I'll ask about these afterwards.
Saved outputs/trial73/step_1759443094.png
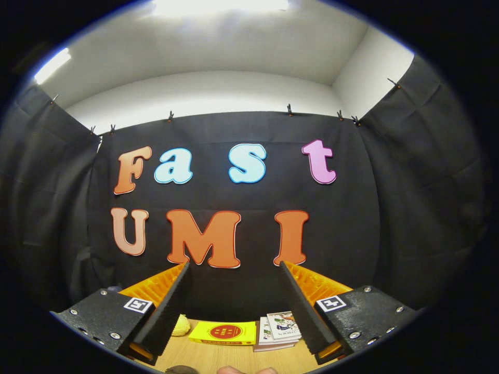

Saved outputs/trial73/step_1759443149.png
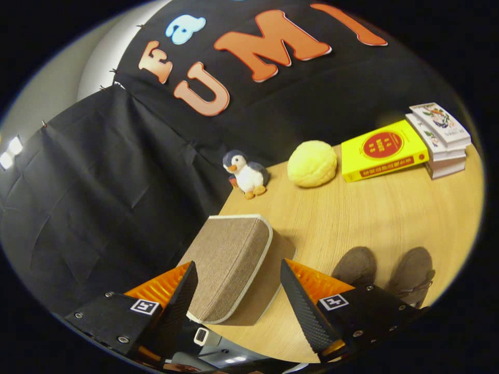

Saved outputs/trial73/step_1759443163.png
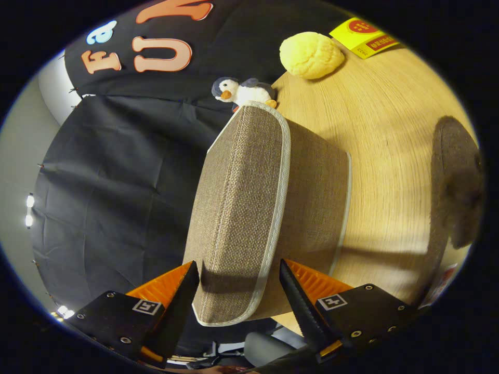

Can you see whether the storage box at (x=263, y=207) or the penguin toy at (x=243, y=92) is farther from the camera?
The penguin toy

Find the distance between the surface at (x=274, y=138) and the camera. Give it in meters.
0.142 m

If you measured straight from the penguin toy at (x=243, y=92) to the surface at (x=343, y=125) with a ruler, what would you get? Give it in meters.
0.346 m

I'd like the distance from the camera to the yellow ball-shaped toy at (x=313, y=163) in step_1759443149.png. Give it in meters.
0.470 m

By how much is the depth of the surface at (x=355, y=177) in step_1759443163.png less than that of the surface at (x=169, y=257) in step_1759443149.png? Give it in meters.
0.606 m

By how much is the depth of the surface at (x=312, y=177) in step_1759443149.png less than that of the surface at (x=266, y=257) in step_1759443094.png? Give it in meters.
0.227 m

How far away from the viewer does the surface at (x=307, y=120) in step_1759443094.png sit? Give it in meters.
0.967 m

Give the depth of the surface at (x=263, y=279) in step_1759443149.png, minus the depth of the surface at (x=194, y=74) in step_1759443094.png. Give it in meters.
-1.306 m

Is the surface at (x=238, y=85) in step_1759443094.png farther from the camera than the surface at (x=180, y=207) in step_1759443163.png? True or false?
True

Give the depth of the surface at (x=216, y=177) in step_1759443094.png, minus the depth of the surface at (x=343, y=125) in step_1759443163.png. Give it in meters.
0.585 m

